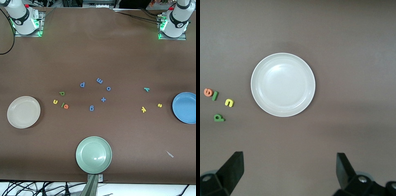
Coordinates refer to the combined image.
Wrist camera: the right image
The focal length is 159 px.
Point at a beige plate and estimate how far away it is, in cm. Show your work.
Position in the image: (283, 85)
Edges: (250, 84), (315, 84)
Size in the image = 315 - 250 = 65 px
Actual size ≈ 19.9 cm
Distance from the camera = focal length * actual size / size in the image = 159 * 19.9 / 65 = 48.7 cm
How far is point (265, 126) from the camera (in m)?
0.537
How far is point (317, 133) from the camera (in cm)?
53.9
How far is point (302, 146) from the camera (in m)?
0.548
